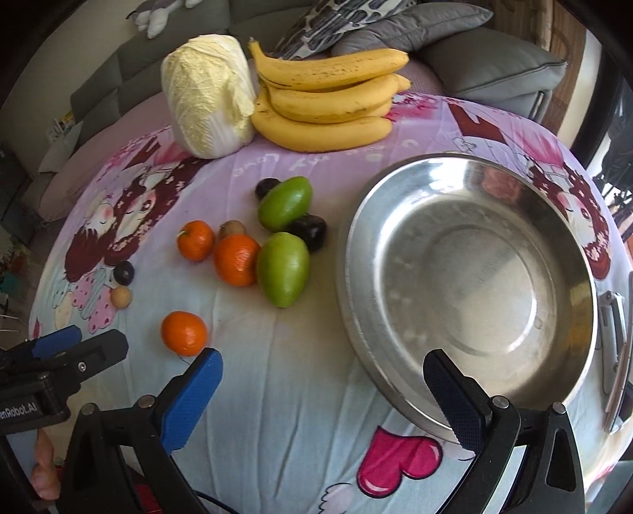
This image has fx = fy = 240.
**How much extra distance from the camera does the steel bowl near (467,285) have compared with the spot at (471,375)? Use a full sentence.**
Along the optical axis, the steel bowl near (467,285) is offset behind the spot at (471,375) by 2.8 centimeters.

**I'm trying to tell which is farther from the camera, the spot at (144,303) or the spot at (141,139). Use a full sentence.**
Given the spot at (144,303) and the spot at (141,139), the farther one from the lens is the spot at (141,139).

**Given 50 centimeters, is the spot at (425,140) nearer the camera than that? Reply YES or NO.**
YES

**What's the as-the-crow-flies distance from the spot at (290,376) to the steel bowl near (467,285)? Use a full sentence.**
Taking depth into account, the spot at (290,376) and the steel bowl near (467,285) are 14.7 centimeters apart.

